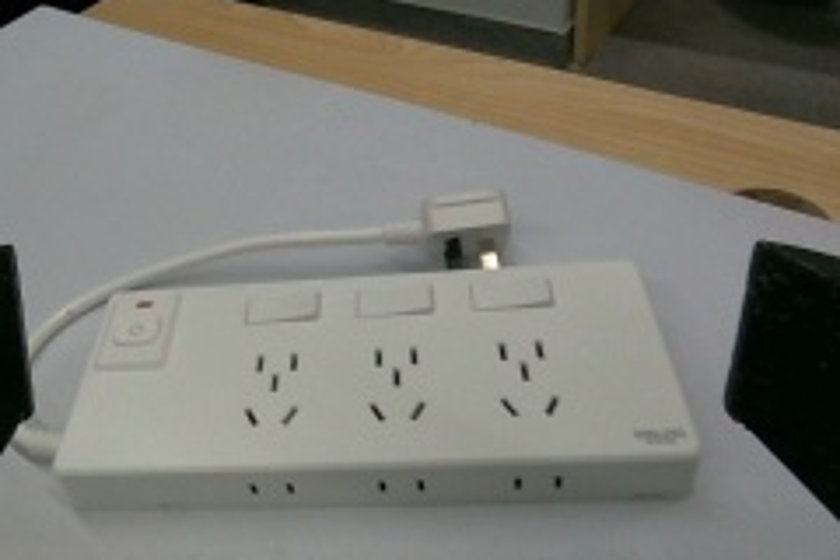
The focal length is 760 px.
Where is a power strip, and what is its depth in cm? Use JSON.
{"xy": [463, 386], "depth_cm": 26.2}
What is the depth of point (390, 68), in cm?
51.4
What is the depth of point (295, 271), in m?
0.351
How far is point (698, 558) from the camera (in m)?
0.230
